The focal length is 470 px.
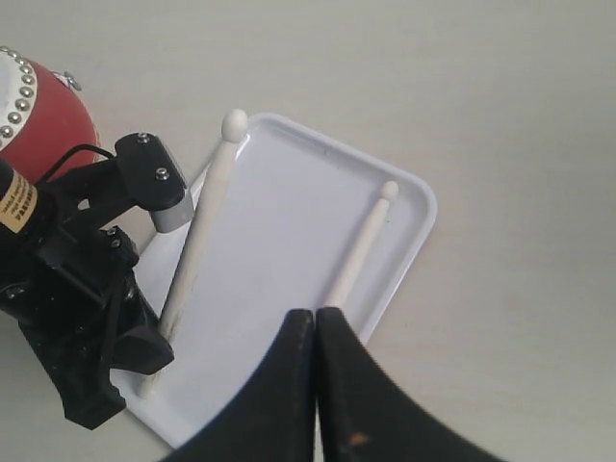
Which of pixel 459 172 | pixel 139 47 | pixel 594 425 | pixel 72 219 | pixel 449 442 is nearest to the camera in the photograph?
pixel 449 442

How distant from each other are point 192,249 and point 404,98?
0.741 feet

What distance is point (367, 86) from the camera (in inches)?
16.74

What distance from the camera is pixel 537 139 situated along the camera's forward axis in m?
0.373

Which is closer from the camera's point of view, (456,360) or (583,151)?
(456,360)

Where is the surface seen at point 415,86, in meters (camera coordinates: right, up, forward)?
(0.095, 0.110, 0.415)

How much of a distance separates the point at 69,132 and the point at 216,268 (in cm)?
17.0

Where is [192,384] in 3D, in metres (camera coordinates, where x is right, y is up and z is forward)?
(-0.084, -0.127, 0.354)

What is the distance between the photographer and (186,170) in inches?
16.97

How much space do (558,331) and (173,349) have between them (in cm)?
27.6

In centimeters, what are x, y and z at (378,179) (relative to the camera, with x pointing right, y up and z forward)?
(5.9, 2.7, 38.5)

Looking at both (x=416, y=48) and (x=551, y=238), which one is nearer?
(x=551, y=238)

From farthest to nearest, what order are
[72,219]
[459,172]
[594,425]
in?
[459,172] > [594,425] > [72,219]

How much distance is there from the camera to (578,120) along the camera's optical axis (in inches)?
14.63

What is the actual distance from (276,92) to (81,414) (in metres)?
0.302

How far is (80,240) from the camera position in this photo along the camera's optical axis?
0.262m

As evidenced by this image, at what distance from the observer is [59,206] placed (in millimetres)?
261

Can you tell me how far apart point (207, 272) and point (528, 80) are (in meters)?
0.308

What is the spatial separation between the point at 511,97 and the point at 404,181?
114 millimetres

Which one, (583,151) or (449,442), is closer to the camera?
(449,442)

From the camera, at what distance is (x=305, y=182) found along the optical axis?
399 mm

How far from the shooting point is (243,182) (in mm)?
411

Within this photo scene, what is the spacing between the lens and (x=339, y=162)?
399 millimetres
